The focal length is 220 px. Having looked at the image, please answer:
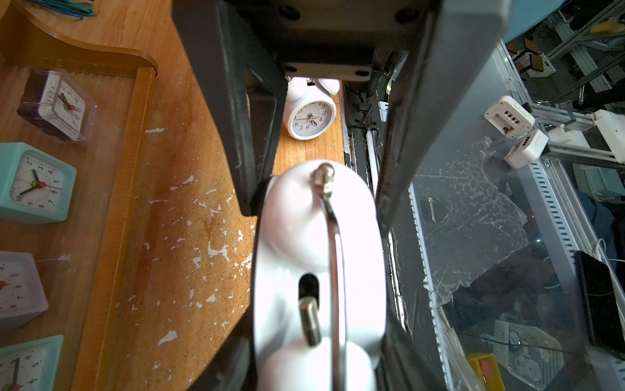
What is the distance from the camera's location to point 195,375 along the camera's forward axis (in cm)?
23.4

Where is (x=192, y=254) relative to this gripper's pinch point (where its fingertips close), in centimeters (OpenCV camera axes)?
(-15.4, 2.6, 17.8)

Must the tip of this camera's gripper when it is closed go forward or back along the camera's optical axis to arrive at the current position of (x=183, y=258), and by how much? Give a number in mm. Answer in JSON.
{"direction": "forward", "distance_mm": 174}

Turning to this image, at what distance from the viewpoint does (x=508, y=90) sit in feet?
1.936

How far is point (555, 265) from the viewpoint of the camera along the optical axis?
1.363 feet

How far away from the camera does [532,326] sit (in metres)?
0.357

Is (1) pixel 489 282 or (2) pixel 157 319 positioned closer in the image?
(2) pixel 157 319

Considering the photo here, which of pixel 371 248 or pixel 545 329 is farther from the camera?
pixel 545 329

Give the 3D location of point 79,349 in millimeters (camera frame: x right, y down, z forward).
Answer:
(-235, 149, 218)

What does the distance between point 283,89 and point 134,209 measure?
275 mm

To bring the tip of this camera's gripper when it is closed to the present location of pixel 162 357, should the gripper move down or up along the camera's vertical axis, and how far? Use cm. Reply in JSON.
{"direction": "down", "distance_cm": 11.7}

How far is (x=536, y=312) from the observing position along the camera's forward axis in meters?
0.369

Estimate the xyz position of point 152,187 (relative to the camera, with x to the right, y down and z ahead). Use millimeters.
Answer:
(-216, -2, 289)

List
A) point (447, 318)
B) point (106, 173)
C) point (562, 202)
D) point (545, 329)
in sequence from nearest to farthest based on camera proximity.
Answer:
point (106, 173), point (447, 318), point (545, 329), point (562, 202)

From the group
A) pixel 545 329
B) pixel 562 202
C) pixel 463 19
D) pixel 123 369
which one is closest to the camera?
pixel 463 19

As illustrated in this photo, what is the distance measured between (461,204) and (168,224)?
47.9cm

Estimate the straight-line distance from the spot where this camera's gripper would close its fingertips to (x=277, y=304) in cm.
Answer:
3.9

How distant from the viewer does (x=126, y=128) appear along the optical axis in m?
0.303

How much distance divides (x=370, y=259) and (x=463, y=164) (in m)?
0.478

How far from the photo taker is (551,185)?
1.625 ft

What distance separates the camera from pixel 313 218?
0.204 ft

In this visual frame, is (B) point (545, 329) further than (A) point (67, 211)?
Yes

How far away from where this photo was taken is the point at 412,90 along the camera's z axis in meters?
0.065

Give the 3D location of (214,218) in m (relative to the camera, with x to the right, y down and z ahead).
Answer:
(-0.137, 0.037, 0.294)

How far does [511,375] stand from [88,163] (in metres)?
0.643

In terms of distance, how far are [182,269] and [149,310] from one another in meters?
0.047

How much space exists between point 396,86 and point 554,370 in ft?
1.723
